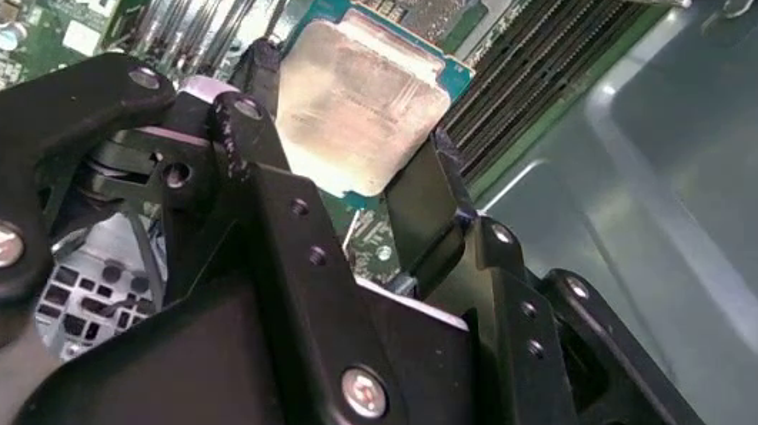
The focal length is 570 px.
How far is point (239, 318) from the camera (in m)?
0.071
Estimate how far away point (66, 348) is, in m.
0.220
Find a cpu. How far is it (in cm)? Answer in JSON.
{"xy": [370, 89], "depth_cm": 14.0}
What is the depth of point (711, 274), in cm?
15.7
